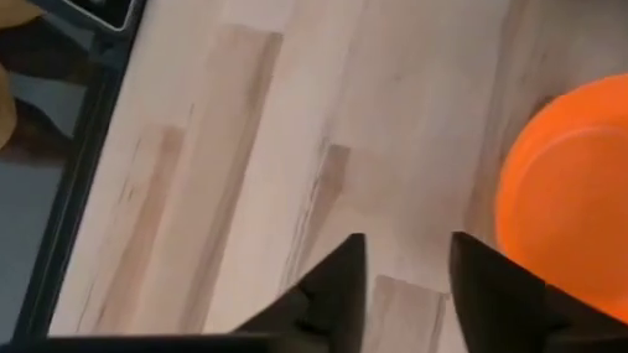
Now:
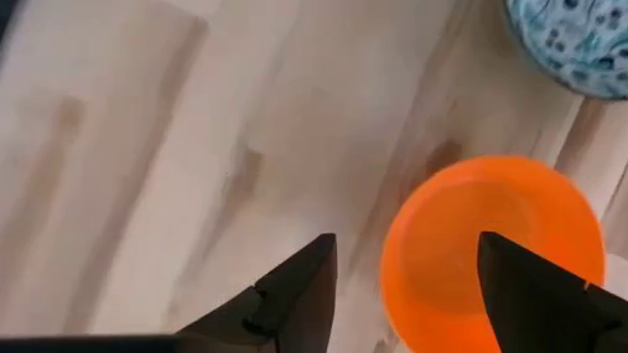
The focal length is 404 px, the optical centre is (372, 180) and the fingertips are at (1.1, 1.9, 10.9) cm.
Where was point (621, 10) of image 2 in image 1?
out of view
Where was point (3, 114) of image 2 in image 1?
[119, 153]
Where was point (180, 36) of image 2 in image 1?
[257, 52]
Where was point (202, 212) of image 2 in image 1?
[294, 216]
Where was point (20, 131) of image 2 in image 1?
[132, 165]
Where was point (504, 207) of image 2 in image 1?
out of view
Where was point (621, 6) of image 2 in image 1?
out of view
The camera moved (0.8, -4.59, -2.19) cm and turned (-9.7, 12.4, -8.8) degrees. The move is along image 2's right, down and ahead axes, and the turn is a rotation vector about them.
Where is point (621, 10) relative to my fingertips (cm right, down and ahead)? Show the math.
Same point in image 1: out of view, so can't triangulate
Depth by eye ≈ 23.3 cm
Right of the camera ≈ 14.6 cm
Down from the camera ≈ -9.9 cm
Offset = (right, down, depth) - fingertips = (14.6, -9.9, 23.3) - (1.1, 1.9, 10.9) = (13.5, -11.8, 12.4) cm
Between the fingers? no
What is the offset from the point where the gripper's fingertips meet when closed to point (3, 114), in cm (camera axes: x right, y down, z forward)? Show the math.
Same point in image 1: (119, 153)
Lens distortion: small
With the camera's turn undone = (119, 153) rotated by (9.7, -12.4, 8.8) degrees = (-23, 15)
Shift in y = 15 - 114 = -99 px
Pixels from centre = 15 - 180 = -165 px
Depth = (focal length × move down - pixels from centre × move ahead) / shift = (404 × (-4.59) - (-165) × (-2.19)) / (-99) = (-1854.36 - 361.35) / (-99) = -2215.71 / (-99) = 22.4 cm
Right of the camera ≈ -20.8 cm
Down from the camera ≈ -3.7 cm
Offset = (right, down, depth) - fingertips = (-20.8, -3.7, 22.4) - (1.1, 1.9, 10.9) = (-21.9, -5.6, 11.5) cm
Between the fingers? no
